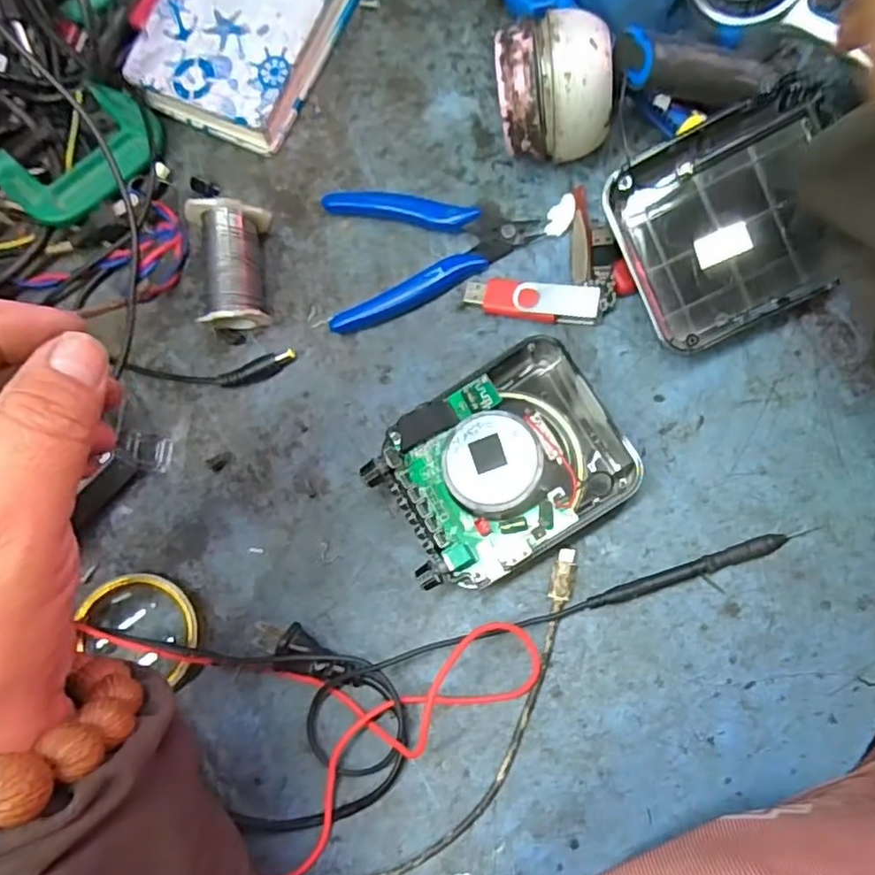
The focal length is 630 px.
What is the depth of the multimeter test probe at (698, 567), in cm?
31.3
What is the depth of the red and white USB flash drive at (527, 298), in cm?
34.0
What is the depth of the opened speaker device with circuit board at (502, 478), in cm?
31.8
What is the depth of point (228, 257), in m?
0.337
